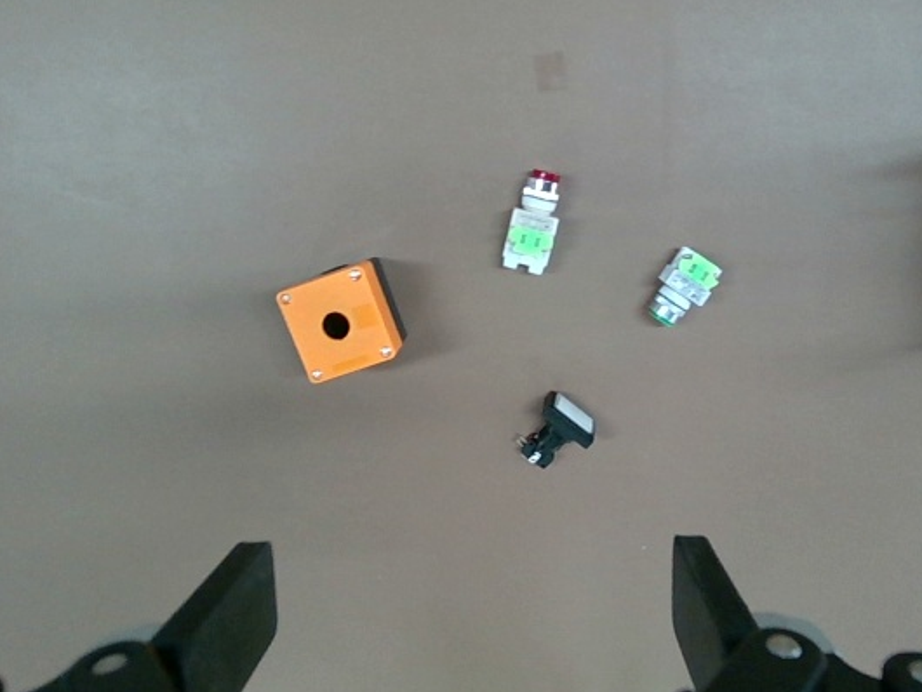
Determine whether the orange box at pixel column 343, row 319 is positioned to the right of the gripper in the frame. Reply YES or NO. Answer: NO
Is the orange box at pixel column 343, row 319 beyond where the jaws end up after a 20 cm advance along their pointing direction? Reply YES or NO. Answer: YES
